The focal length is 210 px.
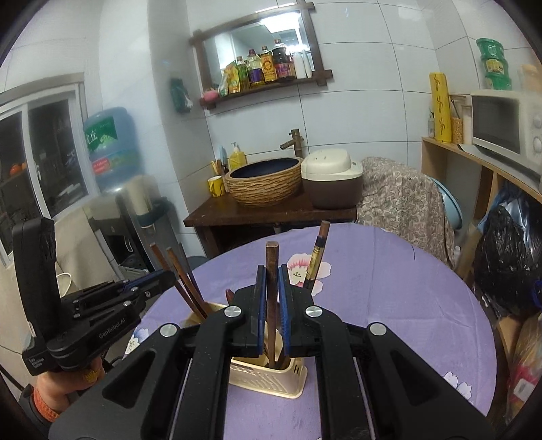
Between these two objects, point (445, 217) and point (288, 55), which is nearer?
point (445, 217)

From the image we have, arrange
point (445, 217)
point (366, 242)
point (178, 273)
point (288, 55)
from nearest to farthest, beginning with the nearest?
point (178, 273), point (366, 242), point (445, 217), point (288, 55)

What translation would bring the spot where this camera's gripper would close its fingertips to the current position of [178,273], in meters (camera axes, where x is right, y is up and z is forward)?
(-0.112, -0.030, 0.097)

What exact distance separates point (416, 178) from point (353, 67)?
694 millimetres

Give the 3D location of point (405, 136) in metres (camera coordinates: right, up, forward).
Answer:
(0.760, 0.464, 0.934)

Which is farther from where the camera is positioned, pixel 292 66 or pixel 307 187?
pixel 292 66

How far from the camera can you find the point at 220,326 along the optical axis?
68 mm

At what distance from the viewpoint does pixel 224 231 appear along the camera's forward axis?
3.651ft

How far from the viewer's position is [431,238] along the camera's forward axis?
0.682 metres

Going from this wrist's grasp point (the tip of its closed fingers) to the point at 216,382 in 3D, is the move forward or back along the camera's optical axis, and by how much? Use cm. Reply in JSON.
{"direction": "back", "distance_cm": 8.7}

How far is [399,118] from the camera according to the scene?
2.943 feet

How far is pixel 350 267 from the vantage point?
45.6 cm

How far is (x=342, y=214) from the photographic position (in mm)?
744

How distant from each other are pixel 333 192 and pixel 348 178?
0.074 metres

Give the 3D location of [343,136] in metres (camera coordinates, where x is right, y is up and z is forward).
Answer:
(0.395, 0.451, 1.038)

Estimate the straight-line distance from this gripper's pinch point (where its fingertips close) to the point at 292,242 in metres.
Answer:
0.460

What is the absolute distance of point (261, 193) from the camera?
0.842m

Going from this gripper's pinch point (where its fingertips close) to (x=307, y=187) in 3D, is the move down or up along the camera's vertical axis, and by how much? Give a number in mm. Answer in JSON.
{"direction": "up", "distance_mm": 153}

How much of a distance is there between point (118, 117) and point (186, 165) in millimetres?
458

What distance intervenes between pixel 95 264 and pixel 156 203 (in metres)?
0.539

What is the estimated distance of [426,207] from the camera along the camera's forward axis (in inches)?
25.39

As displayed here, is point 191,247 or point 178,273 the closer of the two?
point 178,273

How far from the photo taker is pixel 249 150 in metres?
1.200

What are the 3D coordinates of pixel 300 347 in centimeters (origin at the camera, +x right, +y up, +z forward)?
(1.0, -4.6, 6.4)

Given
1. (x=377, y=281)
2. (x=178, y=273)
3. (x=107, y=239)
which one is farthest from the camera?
(x=107, y=239)

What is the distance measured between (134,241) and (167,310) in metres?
0.576

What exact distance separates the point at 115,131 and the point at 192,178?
1.641 ft
